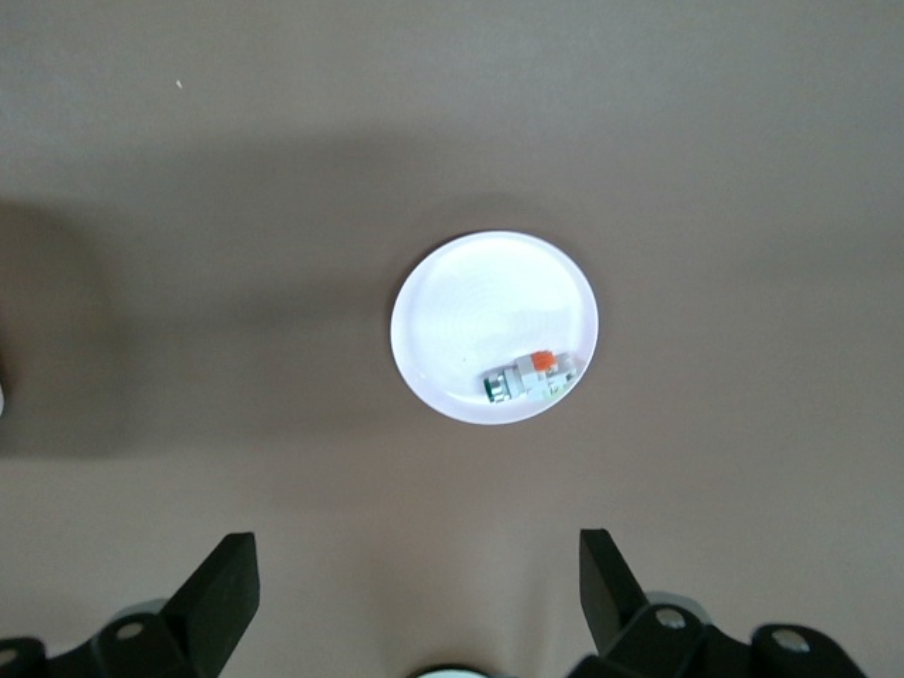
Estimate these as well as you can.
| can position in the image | not found |
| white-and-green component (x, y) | (527, 379) |
